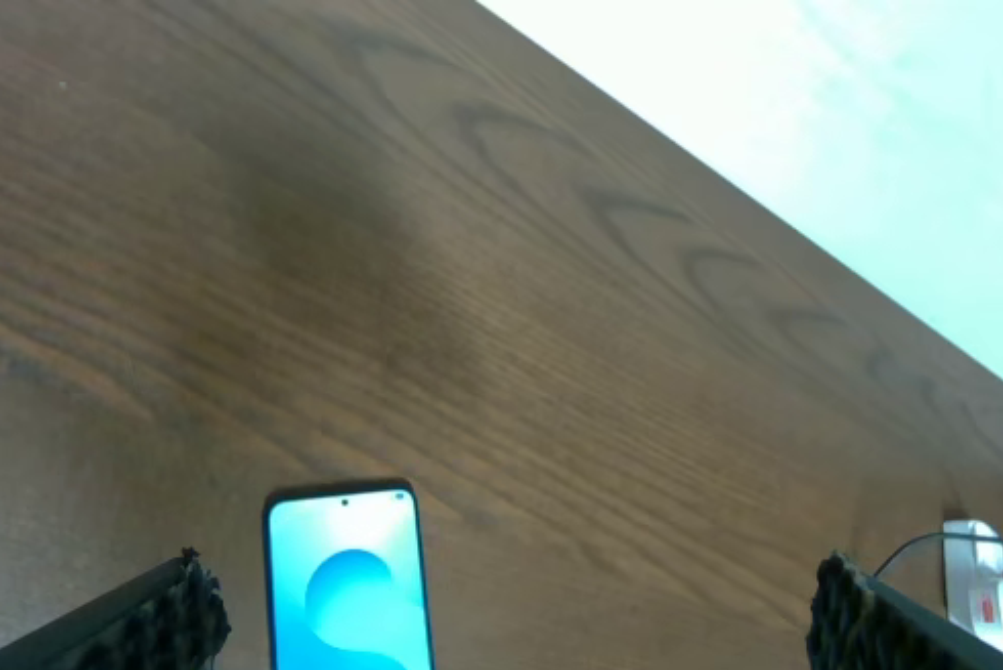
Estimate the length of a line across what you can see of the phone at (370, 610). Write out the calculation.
Real size ≈ 7.5 cm
Edges: (268, 616), (427, 607)
Size in pixels = √((427 - 268)² + (616 - 607)²) = 159 px
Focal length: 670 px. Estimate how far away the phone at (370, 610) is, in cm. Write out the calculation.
Distance = focal length × real size / size in pixels = 670 × 7.5 / 159 = 31.6 cm
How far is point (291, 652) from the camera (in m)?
0.296
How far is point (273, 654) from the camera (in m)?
0.295
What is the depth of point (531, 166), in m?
0.456
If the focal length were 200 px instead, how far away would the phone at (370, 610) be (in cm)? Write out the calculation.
Distance = focal length × real size / size in pixels = 200 × 7.5 / 159 = 9.4 cm
